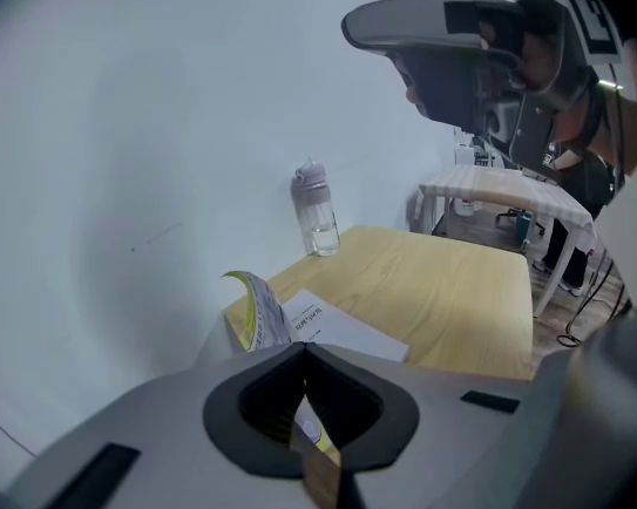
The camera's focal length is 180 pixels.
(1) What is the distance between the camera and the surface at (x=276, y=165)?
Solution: roughly 45.9cm
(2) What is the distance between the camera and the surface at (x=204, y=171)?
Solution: roughly 33.8cm
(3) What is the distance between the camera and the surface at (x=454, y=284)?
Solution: roughly 35.3cm
